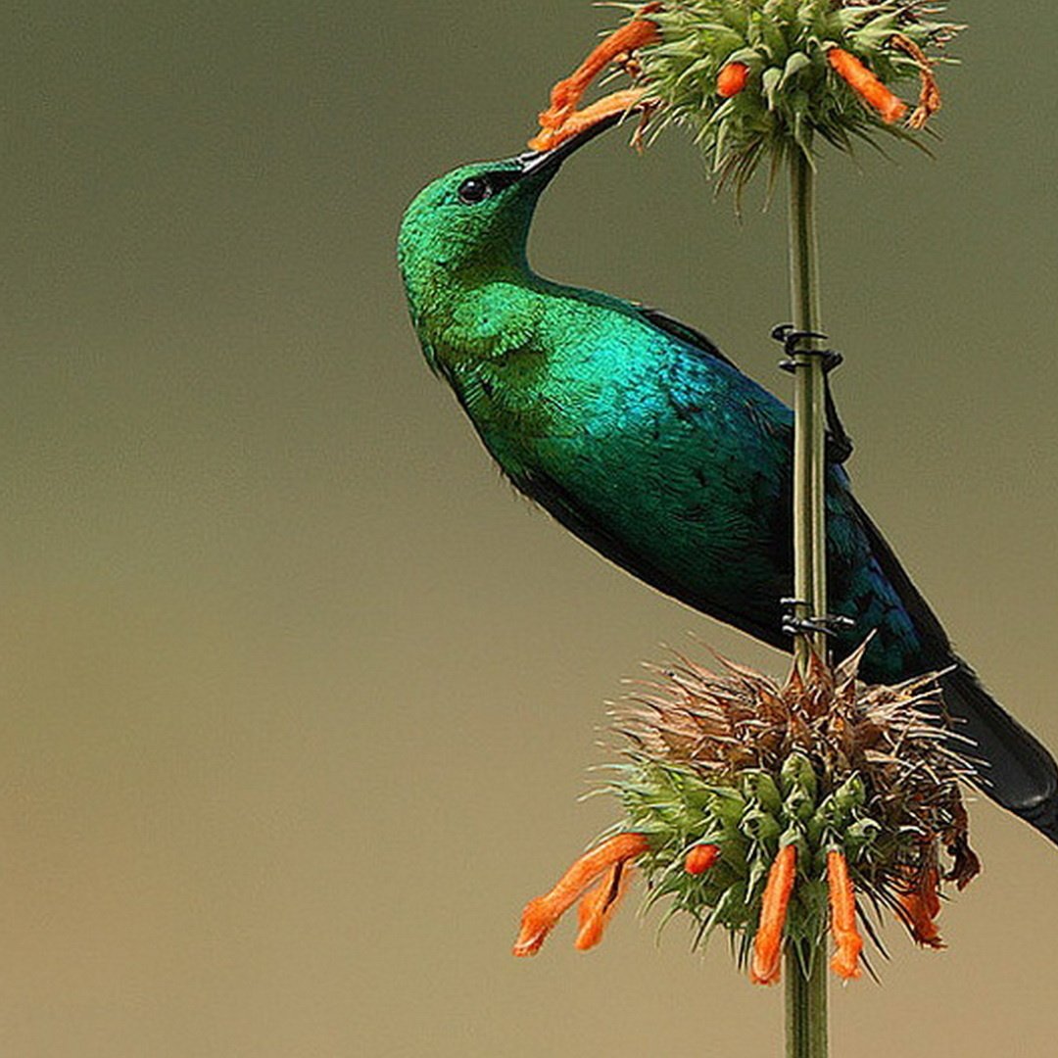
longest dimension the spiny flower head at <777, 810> 0.079 m
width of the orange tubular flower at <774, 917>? 0.004 m
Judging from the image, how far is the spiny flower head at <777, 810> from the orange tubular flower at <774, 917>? 0.024 m
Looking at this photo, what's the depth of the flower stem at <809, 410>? 0.516 m
